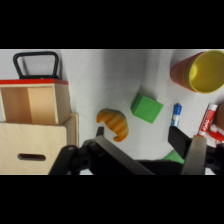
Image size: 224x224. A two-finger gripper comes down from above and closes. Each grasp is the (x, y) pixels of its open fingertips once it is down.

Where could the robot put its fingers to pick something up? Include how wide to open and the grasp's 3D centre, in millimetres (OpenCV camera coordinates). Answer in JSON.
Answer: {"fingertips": [[130, 114], [160, 100]], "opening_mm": 90, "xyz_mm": [89, -16, 331]}

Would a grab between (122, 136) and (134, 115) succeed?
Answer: No

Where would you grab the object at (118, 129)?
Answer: [[108, 129], [127, 114]]

